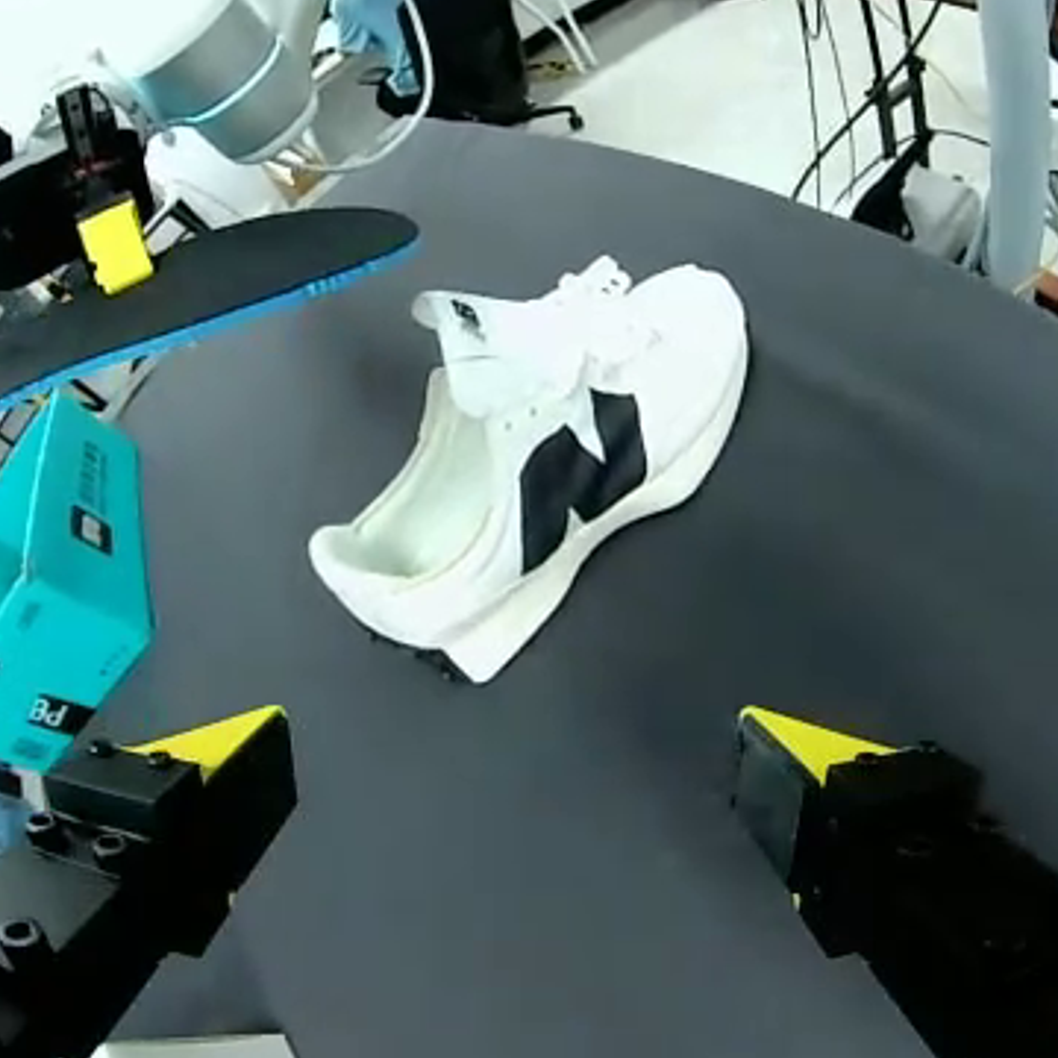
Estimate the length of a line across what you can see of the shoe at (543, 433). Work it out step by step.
Actual size ≈ 24.0 cm
Edges: (446, 656), (616, 269)
Size in the image = √((616 − 446)² + (656 − 269)²) = 423 px
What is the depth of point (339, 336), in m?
0.632
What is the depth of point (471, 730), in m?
0.332
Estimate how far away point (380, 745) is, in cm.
35.4
